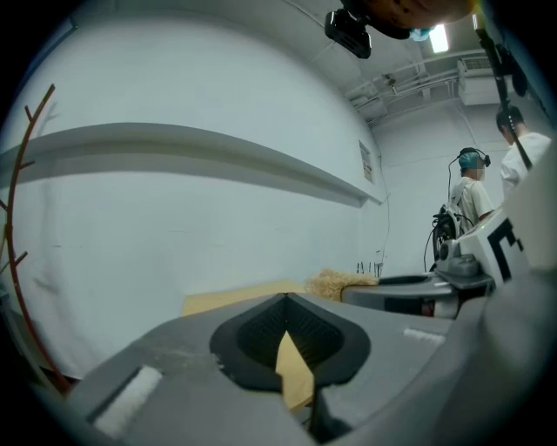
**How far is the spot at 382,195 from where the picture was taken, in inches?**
Around 63.4 in.

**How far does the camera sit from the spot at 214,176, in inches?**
Depth: 22.9 in.

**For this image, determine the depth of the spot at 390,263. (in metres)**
About 1.521 m from the camera.

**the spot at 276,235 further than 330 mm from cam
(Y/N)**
Y

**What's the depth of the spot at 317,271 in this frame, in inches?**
The spot at 317,271 sits about 38.5 in away.

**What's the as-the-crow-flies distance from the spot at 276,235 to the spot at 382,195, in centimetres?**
Close to 178.3 cm.

